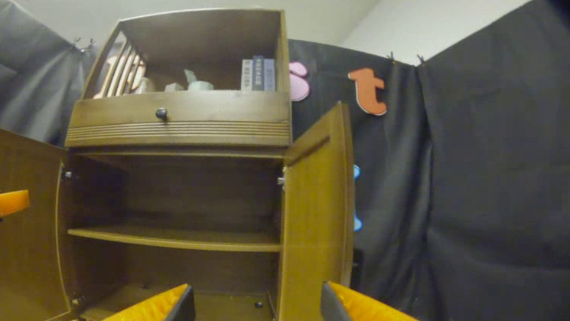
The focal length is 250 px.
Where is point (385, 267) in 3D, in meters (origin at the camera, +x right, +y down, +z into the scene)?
(0.353, 0.397, 0.707)

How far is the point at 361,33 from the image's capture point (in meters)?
1.59

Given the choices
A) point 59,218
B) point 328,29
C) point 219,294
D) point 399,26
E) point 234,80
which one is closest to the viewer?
point 59,218

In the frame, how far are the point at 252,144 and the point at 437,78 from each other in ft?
2.75

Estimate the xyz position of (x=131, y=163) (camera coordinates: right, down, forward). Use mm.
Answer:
(-387, 0, 531)

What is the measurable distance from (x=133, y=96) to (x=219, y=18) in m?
0.35

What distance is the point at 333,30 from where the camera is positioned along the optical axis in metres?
1.81

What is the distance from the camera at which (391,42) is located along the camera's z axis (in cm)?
120.2

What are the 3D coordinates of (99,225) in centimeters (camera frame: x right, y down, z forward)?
(-42.9, 16.2, 42.9)

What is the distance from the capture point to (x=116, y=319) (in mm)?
73

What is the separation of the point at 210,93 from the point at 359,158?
526 mm

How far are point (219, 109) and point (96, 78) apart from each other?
35.4cm

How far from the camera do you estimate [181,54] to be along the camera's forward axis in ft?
2.31

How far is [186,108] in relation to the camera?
17.19 inches

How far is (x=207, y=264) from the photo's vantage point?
60.7 cm

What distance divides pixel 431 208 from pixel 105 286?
1039 millimetres

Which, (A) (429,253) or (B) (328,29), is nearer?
(A) (429,253)

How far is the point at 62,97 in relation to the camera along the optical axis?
60.2 cm

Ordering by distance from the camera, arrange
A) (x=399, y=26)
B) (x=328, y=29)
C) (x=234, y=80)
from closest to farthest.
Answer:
1. (x=234, y=80)
2. (x=399, y=26)
3. (x=328, y=29)

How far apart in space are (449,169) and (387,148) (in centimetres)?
23.8

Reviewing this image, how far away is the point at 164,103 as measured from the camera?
43.4 centimetres

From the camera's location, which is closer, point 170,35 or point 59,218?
point 59,218

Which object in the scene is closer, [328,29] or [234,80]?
[234,80]
